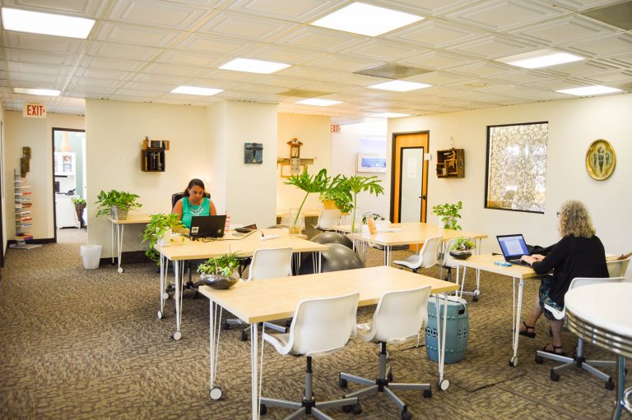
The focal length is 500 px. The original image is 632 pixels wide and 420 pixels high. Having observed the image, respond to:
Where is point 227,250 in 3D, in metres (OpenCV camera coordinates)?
(-0.83, 0.38, 4.71)

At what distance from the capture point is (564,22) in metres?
3.71

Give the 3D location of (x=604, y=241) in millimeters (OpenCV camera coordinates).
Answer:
(4093, 444, 7109)

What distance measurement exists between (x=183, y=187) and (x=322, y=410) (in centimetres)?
633

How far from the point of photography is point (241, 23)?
3.91 m

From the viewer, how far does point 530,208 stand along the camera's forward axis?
321 inches

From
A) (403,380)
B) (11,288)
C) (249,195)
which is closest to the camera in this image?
(403,380)

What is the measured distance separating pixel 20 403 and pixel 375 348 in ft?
8.84

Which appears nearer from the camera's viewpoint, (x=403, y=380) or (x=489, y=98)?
(x=403, y=380)

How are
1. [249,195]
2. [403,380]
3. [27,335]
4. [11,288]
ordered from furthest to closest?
[249,195] > [11,288] > [27,335] > [403,380]

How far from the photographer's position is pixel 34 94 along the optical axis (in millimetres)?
7570

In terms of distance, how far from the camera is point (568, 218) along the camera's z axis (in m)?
4.06

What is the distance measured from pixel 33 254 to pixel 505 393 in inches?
332

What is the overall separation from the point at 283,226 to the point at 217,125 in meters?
2.30

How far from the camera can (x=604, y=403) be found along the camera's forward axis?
11.2 ft

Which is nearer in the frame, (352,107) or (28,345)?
(28,345)

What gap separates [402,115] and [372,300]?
759 cm

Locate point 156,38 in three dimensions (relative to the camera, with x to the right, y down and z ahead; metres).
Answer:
(-1.39, -1.50, 4.36)

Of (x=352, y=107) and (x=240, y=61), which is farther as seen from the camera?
(x=352, y=107)

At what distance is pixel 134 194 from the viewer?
8.17m

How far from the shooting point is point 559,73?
5.55m

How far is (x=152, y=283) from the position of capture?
6797mm

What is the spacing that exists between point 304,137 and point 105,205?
13.7 ft
